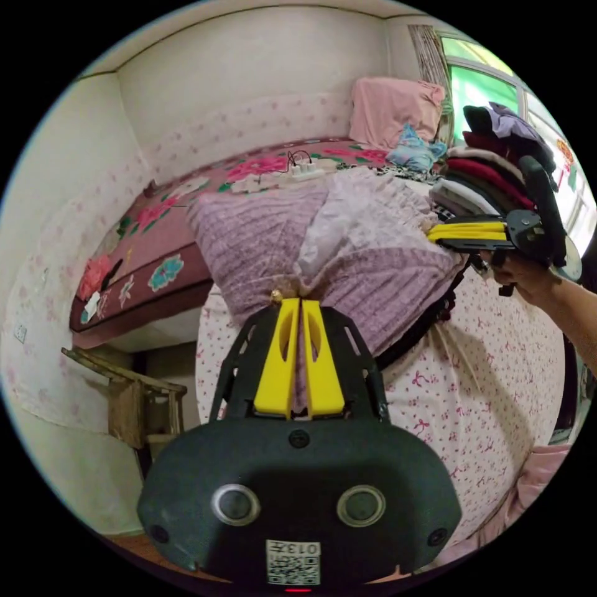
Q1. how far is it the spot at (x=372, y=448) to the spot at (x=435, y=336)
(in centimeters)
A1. 31.9 centimeters.

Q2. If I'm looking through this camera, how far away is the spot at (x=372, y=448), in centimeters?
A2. 4.2 centimeters.

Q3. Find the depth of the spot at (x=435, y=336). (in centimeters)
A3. 26.6 centimeters.

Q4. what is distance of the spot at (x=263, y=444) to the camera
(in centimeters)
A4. 4.4 centimeters.

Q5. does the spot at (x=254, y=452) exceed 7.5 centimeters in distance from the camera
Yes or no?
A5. No.

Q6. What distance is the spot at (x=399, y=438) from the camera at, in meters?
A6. 0.043 meters.

